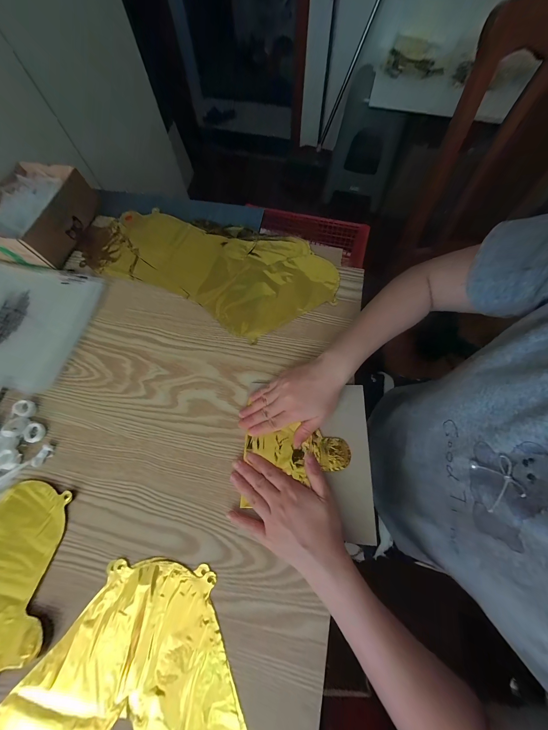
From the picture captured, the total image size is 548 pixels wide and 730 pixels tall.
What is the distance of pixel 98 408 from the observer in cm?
35.8

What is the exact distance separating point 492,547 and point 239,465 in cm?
25.3

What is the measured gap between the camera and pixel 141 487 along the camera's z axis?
1.046 feet

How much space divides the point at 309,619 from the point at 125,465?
0.288m

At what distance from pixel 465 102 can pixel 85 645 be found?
120.2 centimetres

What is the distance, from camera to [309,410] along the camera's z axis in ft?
1.030

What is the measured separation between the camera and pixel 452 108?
1265mm

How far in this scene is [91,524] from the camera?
0.306 meters

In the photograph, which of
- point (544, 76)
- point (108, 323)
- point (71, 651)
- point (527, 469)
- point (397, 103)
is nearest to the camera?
point (527, 469)

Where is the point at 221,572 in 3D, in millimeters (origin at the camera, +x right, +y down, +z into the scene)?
(-62, 244, 285)

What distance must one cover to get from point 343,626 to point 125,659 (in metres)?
0.235

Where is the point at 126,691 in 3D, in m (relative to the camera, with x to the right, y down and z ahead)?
(-0.151, 0.336, 0.249)

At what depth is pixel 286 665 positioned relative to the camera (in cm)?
25.6

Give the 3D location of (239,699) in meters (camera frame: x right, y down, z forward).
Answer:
(-0.035, 0.343, 0.248)

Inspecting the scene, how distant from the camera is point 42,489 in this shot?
0.318m

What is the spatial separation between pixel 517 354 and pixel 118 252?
0.606 m

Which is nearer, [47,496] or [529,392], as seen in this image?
[529,392]

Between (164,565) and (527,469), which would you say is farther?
(164,565)

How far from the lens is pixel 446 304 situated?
0.332 meters

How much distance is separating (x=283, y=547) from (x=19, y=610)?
0.300 metres

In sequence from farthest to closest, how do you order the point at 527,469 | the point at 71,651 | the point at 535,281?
the point at 71,651, the point at 535,281, the point at 527,469

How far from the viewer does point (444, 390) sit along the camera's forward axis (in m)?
0.286

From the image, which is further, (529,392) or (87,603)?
(87,603)
